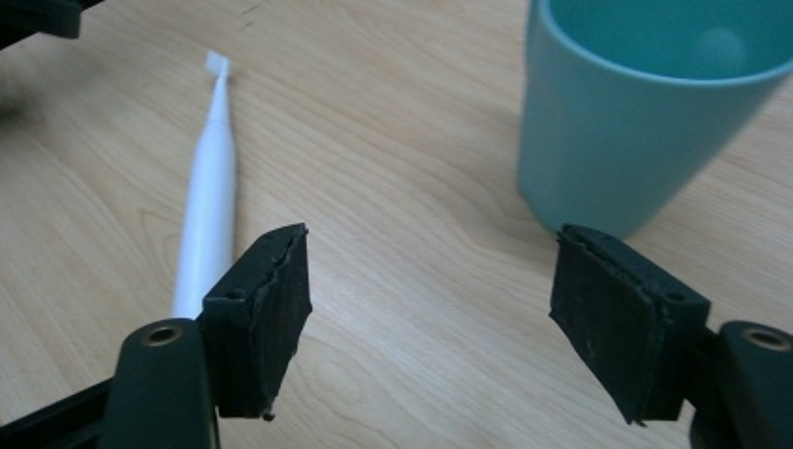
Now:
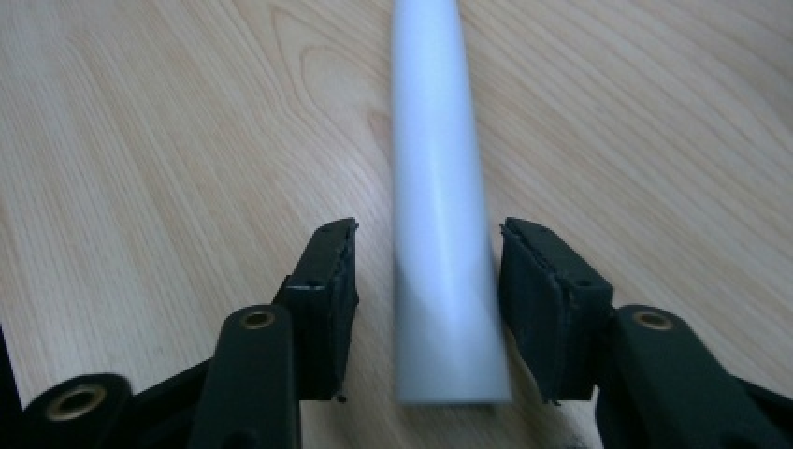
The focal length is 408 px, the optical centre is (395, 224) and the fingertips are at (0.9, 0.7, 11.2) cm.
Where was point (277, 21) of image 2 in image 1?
[145, 221]
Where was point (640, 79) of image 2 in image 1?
[381, 214]
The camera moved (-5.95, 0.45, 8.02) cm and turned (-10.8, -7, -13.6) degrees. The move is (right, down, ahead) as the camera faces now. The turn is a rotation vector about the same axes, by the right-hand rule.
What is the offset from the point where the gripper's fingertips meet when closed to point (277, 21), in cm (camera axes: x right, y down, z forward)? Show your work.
Same point in image 1: (145, 221)
Lens distortion: small
Without the rotation = (145, 221) rotated by (10.8, 7, 13.6) degrees = (218, 95)
Disparity in y = 95 - 21 = 74 px
Pixels from centre = 95 - 224 = -129 px
Depth = (focal length · move down - pixels from centre · move ahead) / disparity = (408 · 0.45 - (-129) · 8.02) / 74 = (183.6 - (-1034.58)) / 74 = 1218.18 / 74 = 16.5 cm
Right of the camera = (x - centre x) · depth / focal length = (277 - 395) · 16.5 / 408 = -4.8 cm
Down from the camera = (y - centre y) · depth / focal length = (21 - 224) · 16.5 / 408 = -8.2 cm
From the fingertips = (right, down, depth) - fingertips = (-4.8, -8.2, 16.5) - (0.9, 0.7, 11.2) = (-5.7, -8.9, 5.3) cm
Between the fingers? no
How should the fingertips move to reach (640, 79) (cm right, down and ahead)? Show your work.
Same point in image 1: (381, 214)
Lens distortion: small
Without the rotation = (381, 214) rotated by (10.8, 7, 13.6) degrees = (443, 139)
Disparity in x = 443 - 640 = -197 px
Pixels from centre = 443 - 395 = 48 px
Depth = (focal length · move right - pixels from centre · move ahead) / disparity = (408 · (-5.95) - 48 · 8.02) / (-197) = (-2427.6 - 384.96) / (-197) = -2812.56 / (-197) = 14.3 cm
Right of the camera = (x - centre x) · depth / focal length = (640 - 395) · 14.3 / 408 = 8.6 cm
Down from the camera = (y - centre y) · depth / focal length = (79 - 224) · 14.3 / 408 = -5.1 cm
From the fingertips = (right, down, depth) - fingertips = (8.6, -5.1, 14.3) - (0.9, 0.7, 11.2) = (7.7, -5.8, 3.1) cm
Between the fingers? no
